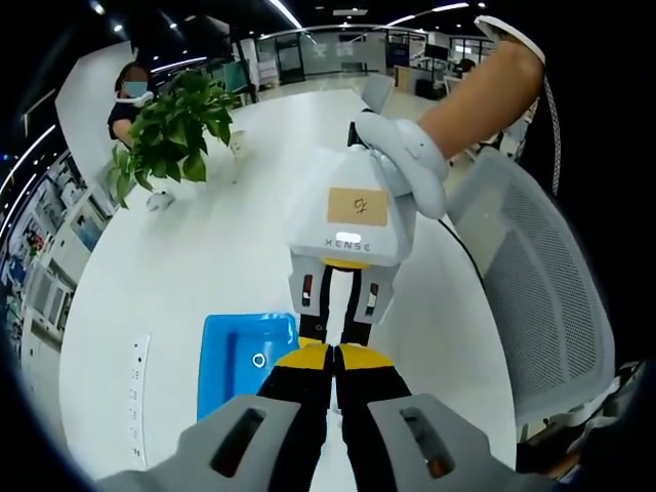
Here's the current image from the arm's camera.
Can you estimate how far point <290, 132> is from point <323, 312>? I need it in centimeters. approximately 74.7 cm
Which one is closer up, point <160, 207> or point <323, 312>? point <323, 312>
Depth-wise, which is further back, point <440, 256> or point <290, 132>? point <290, 132>
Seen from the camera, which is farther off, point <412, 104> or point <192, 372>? point <412, 104>
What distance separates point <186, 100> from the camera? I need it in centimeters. approximately 33.1 cm
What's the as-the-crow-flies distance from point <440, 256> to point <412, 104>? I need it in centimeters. approximately 429.0 cm
